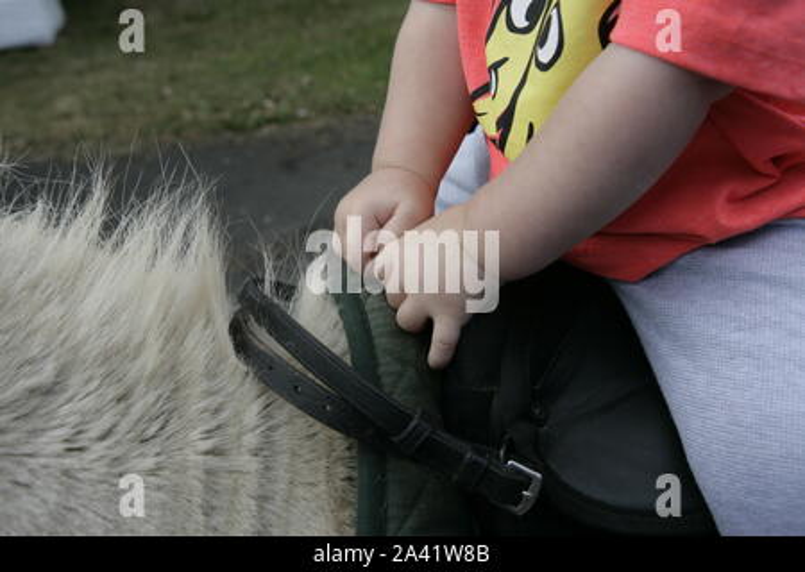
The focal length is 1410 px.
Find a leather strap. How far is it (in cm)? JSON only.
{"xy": [369, 404], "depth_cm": 79.5}
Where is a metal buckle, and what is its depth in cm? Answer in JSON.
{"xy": [528, 490], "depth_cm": 81.5}
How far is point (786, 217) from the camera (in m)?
0.839
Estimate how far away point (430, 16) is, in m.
0.974
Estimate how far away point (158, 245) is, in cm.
89.7
